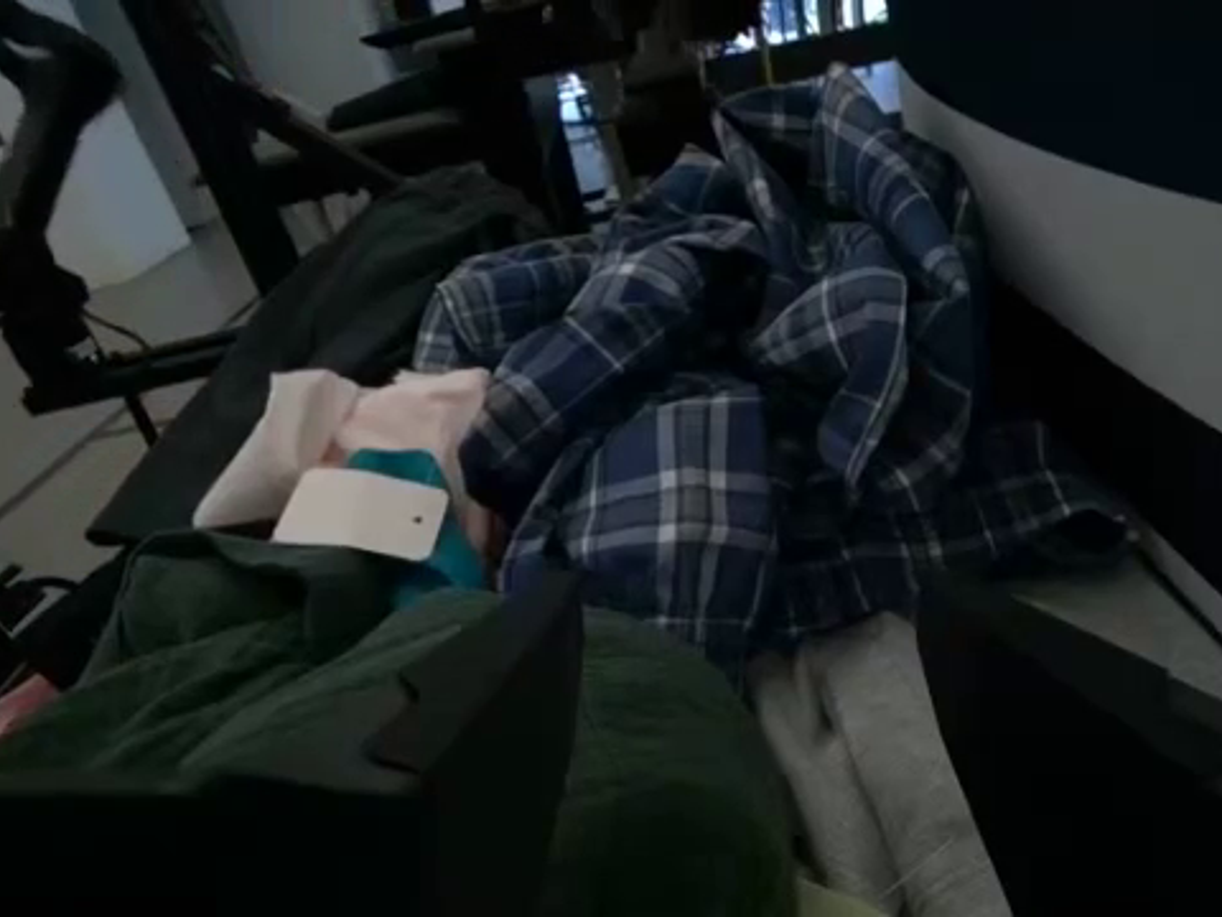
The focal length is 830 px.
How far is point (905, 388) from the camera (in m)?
0.257
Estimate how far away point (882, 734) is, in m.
0.225
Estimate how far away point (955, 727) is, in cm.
9.4
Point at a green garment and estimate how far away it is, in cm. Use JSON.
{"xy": [253, 632], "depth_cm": 21.9}
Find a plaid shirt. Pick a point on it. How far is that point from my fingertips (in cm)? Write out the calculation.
Where the fingertips would meet: pixel (752, 604), depth ≈ 10.9 cm
Plaid shirt: pixel (724, 444), depth ≈ 26.8 cm
Ahead = object depth − fingertip depth = 26.8 − 10.9 = 15.9 cm
Right of the fingertips ≈ 0.6 cm
Down from the fingertips ≈ -2.5 cm
Total distance = √(ahead² + right² + down²) = √(15.9² + 0.6² + (-2.5)²) = 16.1 cm
